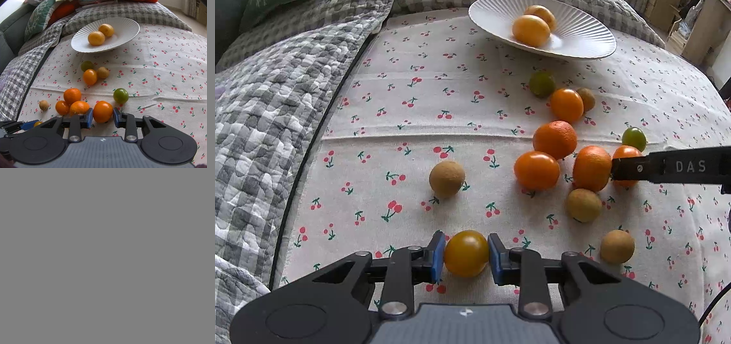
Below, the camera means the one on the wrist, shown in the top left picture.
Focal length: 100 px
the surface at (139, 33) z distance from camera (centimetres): 26.1
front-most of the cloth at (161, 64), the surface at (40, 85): cloth at (161, 64)
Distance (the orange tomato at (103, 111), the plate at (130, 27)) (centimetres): 25.1
